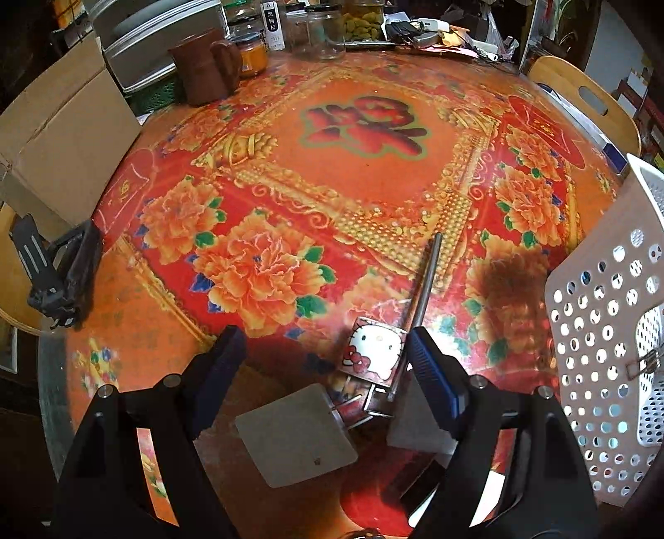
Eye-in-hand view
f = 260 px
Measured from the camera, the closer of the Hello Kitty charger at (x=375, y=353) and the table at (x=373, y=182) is the Hello Kitty charger.
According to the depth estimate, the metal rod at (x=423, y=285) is 15.7 centimetres from the camera.
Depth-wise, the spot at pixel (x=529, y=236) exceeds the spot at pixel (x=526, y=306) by 2.3 centimetres.
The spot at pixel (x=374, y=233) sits 18.2 centimetres from the camera.
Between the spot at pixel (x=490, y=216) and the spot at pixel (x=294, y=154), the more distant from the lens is the spot at pixel (x=294, y=154).
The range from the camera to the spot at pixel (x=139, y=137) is 29.8 centimetres.
